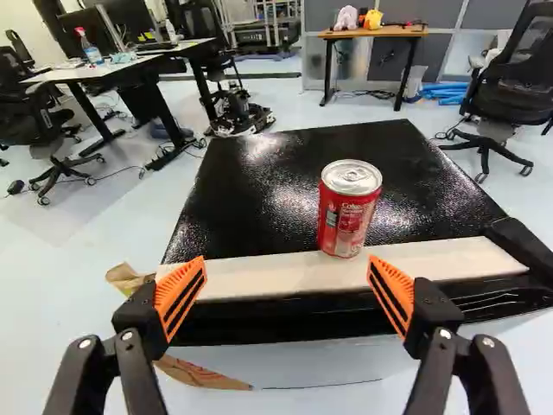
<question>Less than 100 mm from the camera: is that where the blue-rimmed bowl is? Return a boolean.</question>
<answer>I can't spot any blue-rimmed bowl.</answer>
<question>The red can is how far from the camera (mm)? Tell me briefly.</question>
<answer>Roughly 192 mm.</answer>
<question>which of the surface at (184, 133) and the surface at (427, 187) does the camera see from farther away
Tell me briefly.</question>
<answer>Probably the surface at (184, 133).</answer>
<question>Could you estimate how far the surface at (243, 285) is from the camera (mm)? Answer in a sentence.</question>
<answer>I'd estimate 237 mm.</answer>
